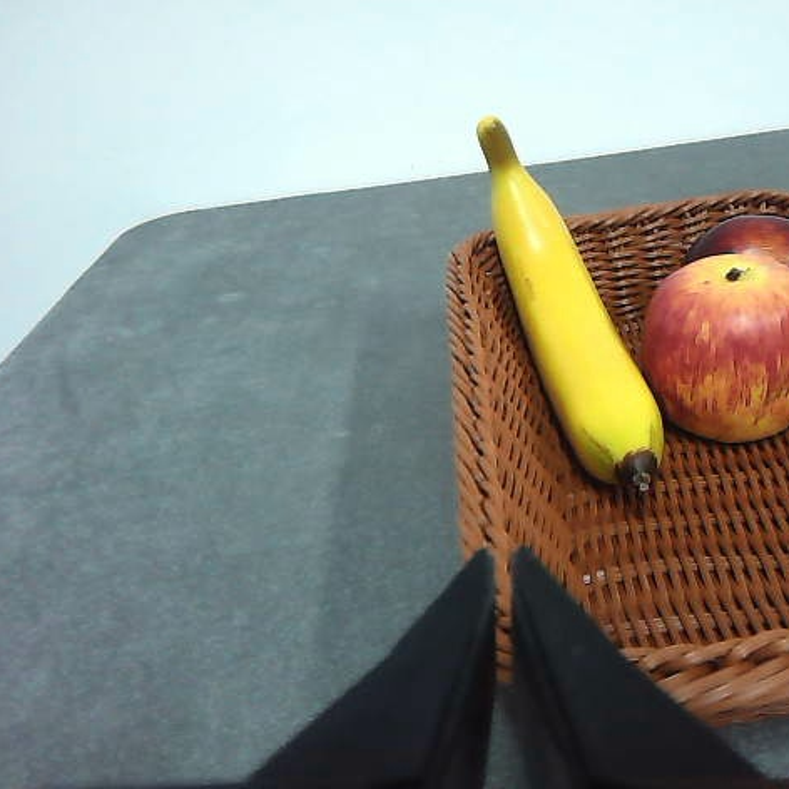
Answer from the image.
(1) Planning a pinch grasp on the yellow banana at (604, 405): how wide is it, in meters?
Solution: 0.036 m
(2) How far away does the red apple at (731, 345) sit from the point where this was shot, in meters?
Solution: 0.281 m
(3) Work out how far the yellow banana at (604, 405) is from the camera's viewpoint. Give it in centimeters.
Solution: 28.0 cm
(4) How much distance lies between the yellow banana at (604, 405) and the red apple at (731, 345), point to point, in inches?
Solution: 2.1 in
